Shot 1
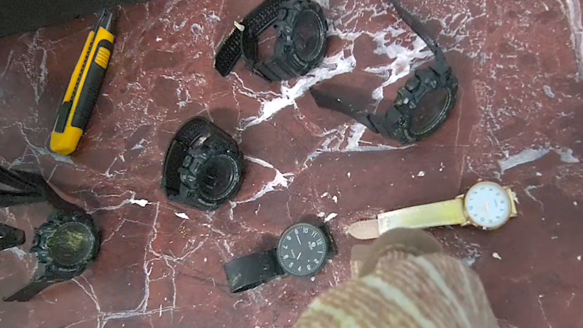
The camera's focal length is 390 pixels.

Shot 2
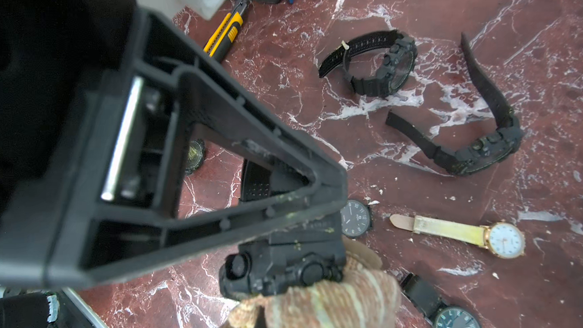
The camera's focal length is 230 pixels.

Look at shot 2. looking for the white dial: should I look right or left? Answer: Right
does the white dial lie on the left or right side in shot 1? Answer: Right
